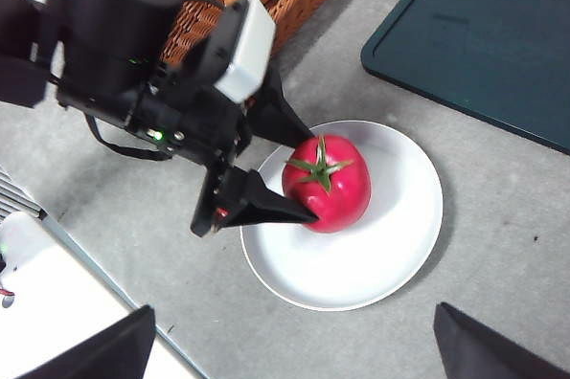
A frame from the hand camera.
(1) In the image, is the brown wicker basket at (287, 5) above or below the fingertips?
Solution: Above
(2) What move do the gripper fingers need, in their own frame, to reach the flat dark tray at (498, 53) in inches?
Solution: Right 7.5 inches; up 2.6 inches; forward 12.9 inches
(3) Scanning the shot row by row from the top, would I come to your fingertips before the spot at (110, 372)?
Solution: Yes
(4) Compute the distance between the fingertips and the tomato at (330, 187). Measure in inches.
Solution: 8.6 inches
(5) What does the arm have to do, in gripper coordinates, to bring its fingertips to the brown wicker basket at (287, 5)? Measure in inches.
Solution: Left 0.3 inches; up 4.4 inches; forward 15.0 inches
